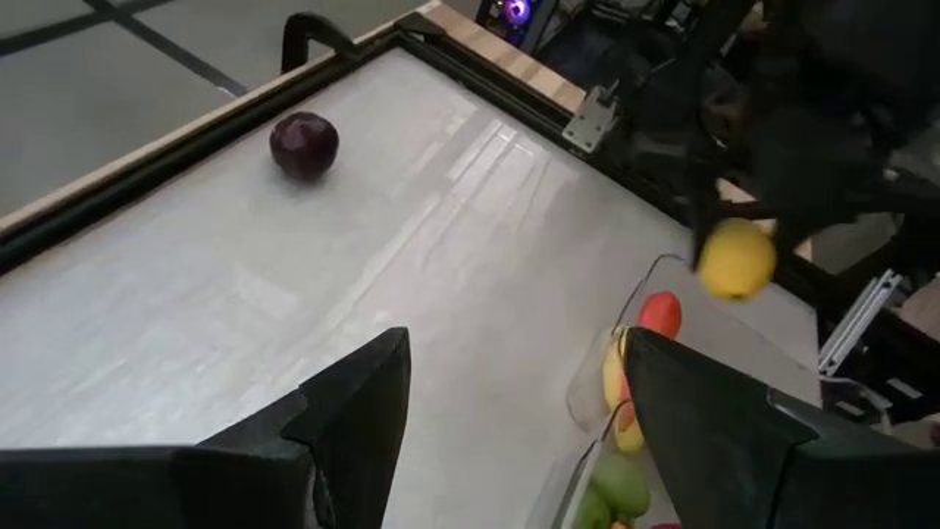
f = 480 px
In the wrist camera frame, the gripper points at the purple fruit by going up.
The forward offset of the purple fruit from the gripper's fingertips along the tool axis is 38.5 centimetres.
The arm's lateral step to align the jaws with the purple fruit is 17.9 centimetres to the left.
